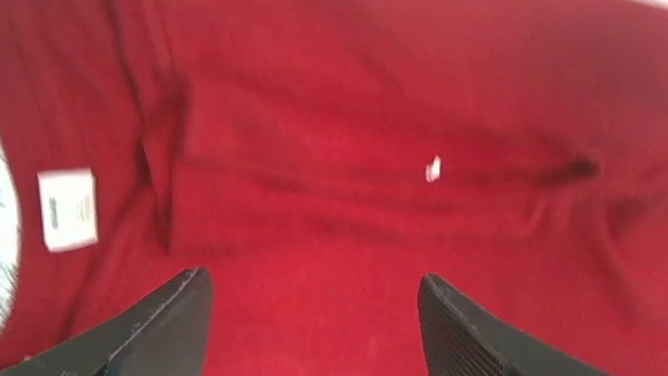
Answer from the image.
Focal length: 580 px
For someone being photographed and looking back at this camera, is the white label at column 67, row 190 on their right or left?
Right

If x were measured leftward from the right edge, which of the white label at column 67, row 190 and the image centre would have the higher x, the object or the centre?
The object

